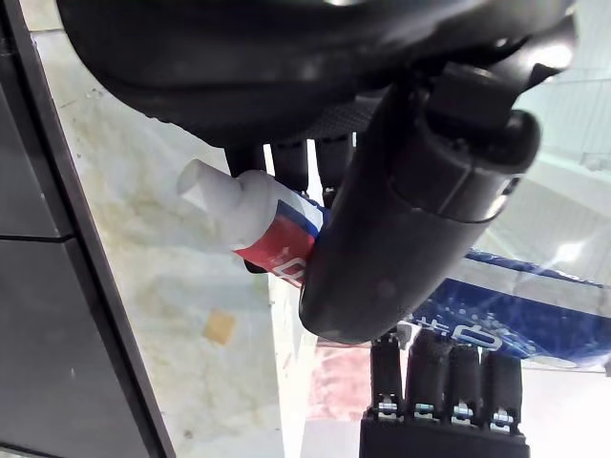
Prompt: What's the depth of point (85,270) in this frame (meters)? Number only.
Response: 0.266

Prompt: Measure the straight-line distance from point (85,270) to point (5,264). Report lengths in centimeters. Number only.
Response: 9.2

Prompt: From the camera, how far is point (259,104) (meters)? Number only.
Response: 0.054

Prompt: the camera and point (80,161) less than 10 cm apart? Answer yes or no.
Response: no

